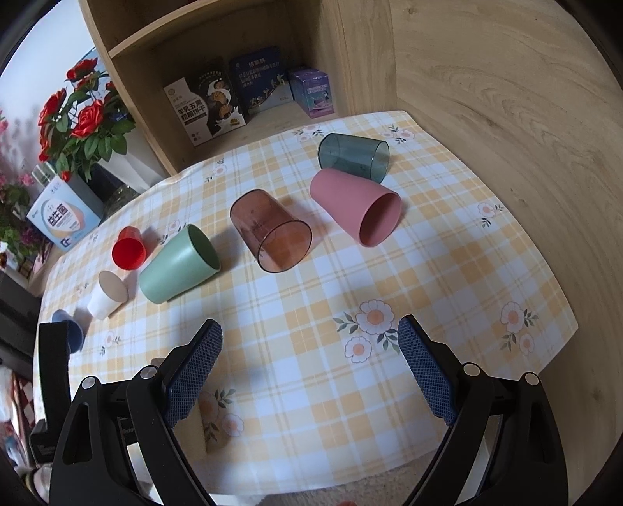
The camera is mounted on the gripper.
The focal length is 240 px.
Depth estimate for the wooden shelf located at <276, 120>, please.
roughly 58.5 centimetres

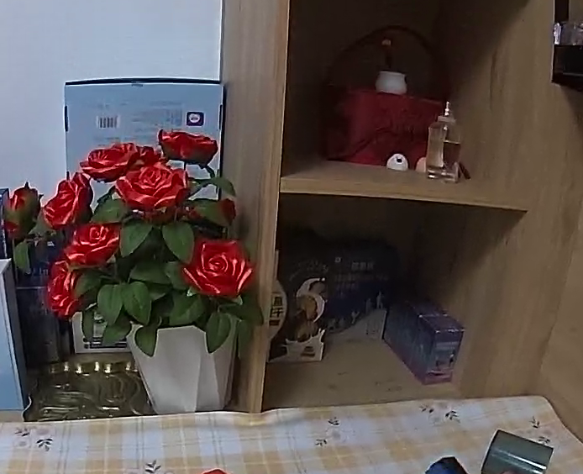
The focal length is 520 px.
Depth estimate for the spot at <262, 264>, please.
roughly 65.7 centimetres

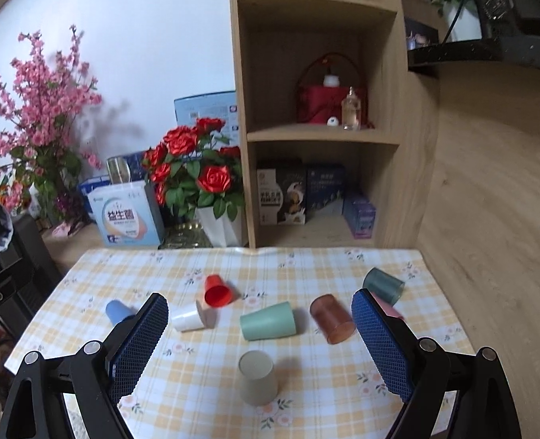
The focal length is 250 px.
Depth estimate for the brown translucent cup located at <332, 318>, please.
roughly 44.4 centimetres

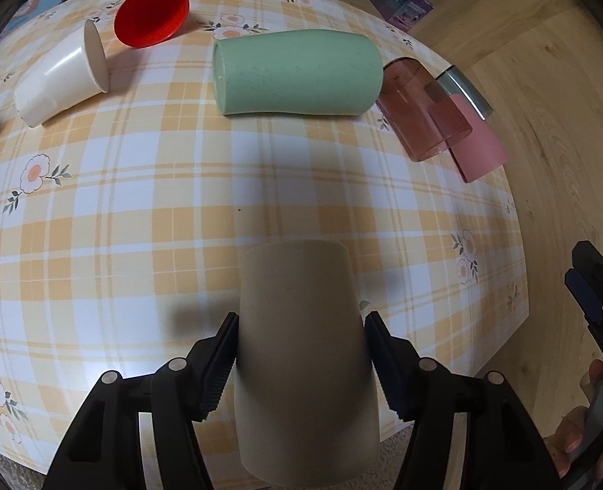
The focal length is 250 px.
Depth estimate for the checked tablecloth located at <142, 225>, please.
roughly 12.0 centimetres

